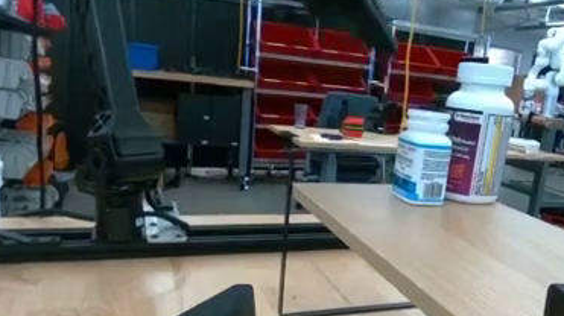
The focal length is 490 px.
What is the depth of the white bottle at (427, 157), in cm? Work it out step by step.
Real size ≈ 4.6 cm
Edge pixels: (398, 153), (449, 161)
Size in the image = √((449 − 398)² + (161 − 153)²) = 52 px
Depth = focal length × real size ÷ size in the image = 490 × 4.6 ÷ 52 = 43.3 cm
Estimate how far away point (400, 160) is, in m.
0.44
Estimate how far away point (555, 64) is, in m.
3.11
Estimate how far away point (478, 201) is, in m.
0.47
